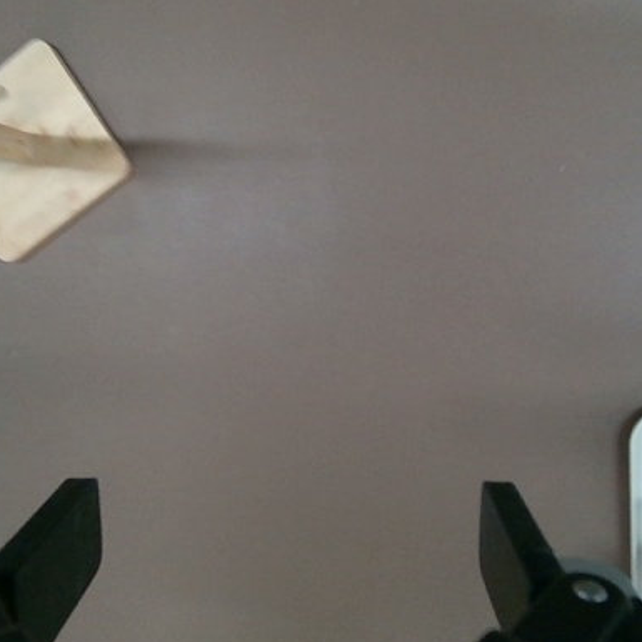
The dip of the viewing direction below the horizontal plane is 80°.
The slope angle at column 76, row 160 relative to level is 1°.
